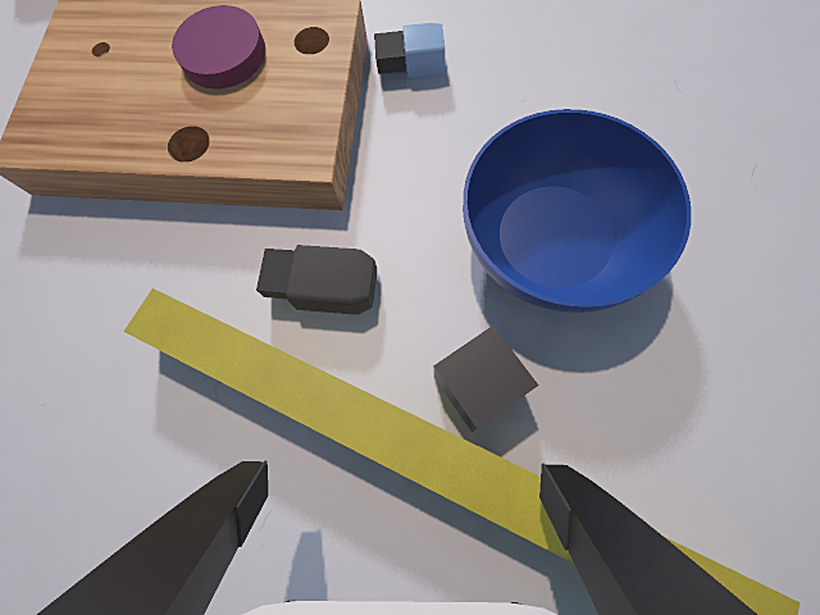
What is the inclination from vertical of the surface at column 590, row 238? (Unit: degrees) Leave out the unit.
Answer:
90
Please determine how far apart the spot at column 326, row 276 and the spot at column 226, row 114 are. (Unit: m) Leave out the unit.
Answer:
0.094
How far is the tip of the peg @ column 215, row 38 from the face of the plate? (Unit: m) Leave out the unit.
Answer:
0.009
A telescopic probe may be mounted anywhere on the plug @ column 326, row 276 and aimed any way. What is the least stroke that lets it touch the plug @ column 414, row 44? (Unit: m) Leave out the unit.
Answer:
0.104
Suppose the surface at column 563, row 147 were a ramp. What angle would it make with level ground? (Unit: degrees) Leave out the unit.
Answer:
58
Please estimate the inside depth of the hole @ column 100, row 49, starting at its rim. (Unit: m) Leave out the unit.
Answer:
0.004
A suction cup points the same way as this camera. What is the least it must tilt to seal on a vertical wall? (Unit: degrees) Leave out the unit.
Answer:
72
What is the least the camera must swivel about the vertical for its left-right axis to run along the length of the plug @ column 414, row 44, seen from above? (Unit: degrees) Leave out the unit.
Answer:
4
